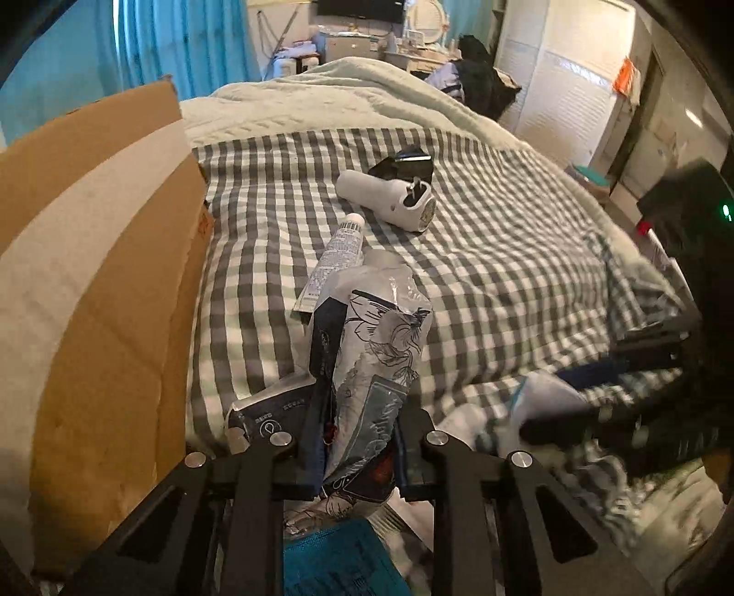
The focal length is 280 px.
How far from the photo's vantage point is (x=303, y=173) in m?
0.285

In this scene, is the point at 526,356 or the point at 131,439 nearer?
the point at 131,439

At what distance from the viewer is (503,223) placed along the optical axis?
0.277 meters

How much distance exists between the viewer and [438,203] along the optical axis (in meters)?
0.286

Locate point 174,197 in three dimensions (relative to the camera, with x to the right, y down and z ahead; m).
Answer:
(-0.102, -0.065, 0.124)

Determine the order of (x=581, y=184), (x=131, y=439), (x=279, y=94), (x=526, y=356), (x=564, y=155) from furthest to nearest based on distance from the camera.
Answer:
(x=564, y=155)
(x=581, y=184)
(x=279, y=94)
(x=526, y=356)
(x=131, y=439)

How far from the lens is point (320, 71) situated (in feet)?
1.841

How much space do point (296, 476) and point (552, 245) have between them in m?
0.300

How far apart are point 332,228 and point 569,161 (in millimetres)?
2485

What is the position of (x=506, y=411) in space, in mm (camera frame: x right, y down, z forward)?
(108, 71, 174)

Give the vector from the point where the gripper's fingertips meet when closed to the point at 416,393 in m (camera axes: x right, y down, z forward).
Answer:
(0.037, 0.015, 0.038)

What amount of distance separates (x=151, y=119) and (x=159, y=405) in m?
0.141

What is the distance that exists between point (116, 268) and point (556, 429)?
0.192 meters

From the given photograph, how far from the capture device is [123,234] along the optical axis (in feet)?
0.250

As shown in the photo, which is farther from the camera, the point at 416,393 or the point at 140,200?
the point at 416,393

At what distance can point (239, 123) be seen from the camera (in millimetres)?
294

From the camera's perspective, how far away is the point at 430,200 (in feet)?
0.740

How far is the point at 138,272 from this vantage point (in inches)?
3.42

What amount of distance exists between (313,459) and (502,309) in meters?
0.177

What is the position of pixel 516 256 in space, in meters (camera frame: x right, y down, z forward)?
(0.146, -0.053, 0.225)

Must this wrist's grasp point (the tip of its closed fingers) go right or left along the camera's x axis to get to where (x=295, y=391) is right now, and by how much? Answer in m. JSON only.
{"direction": "left", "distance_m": 0.026}

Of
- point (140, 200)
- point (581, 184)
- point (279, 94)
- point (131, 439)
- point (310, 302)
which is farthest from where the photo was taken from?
point (581, 184)

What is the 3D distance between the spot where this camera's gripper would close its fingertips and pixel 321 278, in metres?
0.076

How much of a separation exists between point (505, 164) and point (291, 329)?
1.380 feet

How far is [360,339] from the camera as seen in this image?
0.091 m

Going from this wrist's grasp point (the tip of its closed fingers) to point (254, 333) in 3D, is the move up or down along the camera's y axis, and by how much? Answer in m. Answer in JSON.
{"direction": "up", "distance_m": 0.023}
